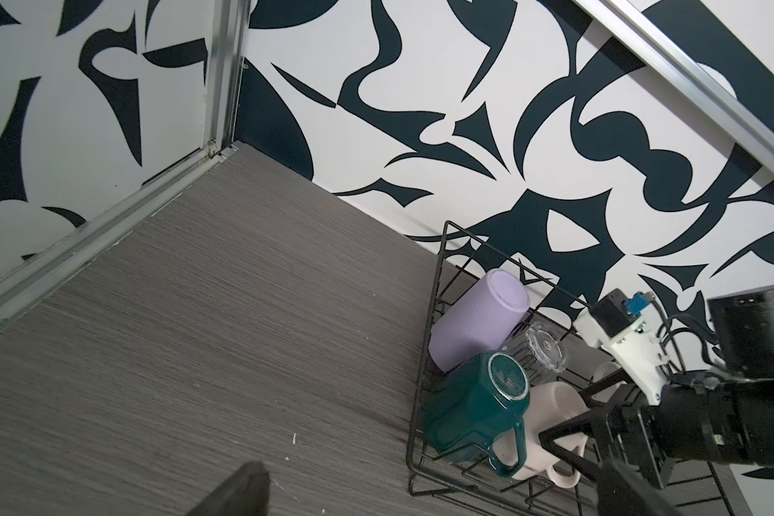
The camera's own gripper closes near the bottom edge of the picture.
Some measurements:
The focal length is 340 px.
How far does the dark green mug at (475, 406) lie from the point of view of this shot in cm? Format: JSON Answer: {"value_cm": 32.1}
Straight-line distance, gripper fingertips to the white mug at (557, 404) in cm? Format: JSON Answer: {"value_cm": 30.1}
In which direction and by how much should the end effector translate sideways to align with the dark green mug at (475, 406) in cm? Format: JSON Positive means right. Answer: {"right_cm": 4.7}
